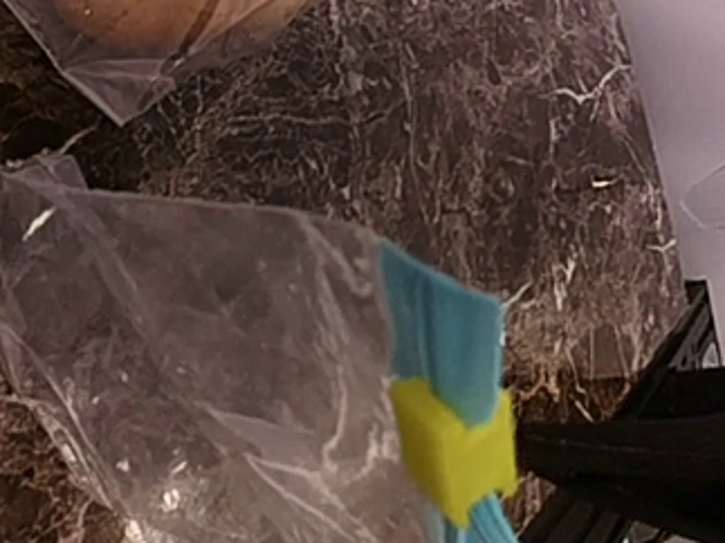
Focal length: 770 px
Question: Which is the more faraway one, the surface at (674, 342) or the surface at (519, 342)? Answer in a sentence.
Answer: That's the surface at (674, 342).

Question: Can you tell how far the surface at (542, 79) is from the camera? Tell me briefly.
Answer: Roughly 0.49 m from the viewpoint.

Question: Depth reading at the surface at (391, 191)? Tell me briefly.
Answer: Close to 0.34 m.

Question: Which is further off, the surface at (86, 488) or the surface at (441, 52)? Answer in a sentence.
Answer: The surface at (441, 52) sits farther back.

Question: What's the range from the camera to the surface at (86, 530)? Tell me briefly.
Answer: Looks like 0.21 m.

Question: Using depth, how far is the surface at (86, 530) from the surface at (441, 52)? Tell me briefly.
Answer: Around 0.29 m.

